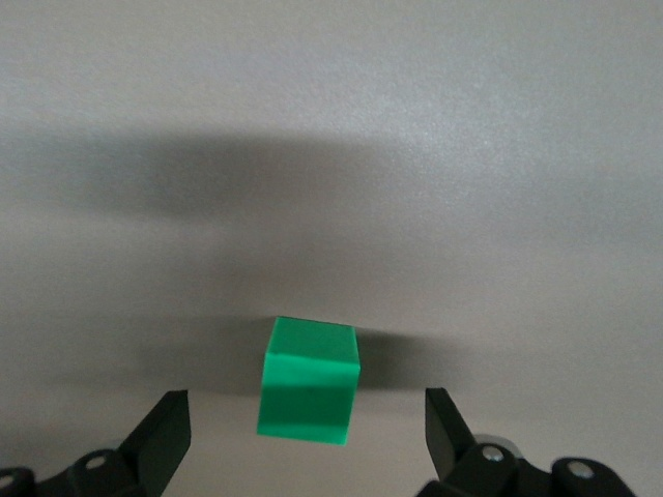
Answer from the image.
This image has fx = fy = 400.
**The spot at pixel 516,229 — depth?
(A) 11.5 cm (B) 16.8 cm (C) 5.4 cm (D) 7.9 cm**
(B) 16.8 cm

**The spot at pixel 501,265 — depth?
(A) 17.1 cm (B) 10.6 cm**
(A) 17.1 cm

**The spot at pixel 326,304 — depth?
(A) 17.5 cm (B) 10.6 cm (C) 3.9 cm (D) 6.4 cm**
(A) 17.5 cm

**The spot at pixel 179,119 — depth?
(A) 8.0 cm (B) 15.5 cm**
(B) 15.5 cm

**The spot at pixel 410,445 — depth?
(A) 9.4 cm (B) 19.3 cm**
(B) 19.3 cm

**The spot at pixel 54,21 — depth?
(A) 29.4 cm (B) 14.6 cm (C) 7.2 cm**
(B) 14.6 cm

